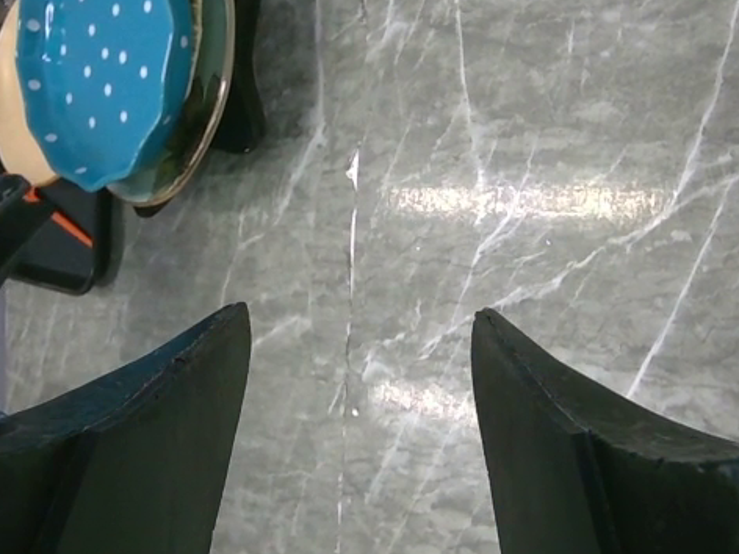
<question>How far off is the point at (118, 32) from whoever took this picture?</question>
<answer>16.1 in</answer>
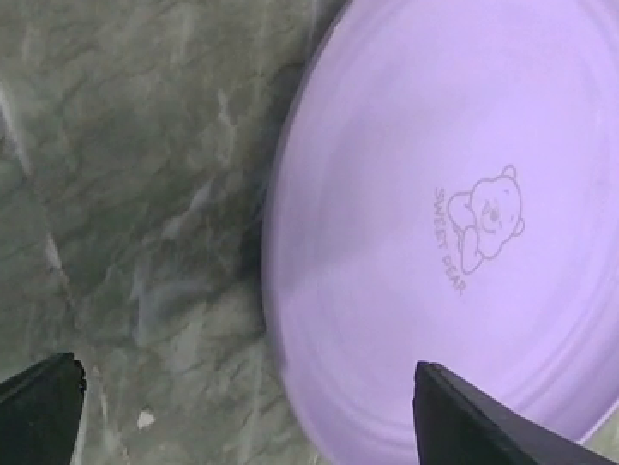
<question>How far off is the point at (568, 345) from whoever took this picture?</question>
<answer>10.8 in</answer>
